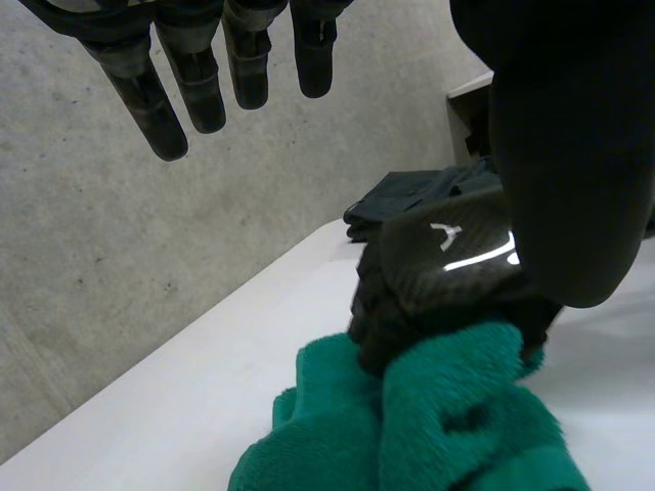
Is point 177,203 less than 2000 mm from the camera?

Yes

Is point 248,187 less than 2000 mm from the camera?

Yes

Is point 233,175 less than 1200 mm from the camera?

Yes

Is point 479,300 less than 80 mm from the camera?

No

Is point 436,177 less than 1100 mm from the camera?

Yes

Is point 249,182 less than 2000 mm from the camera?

Yes

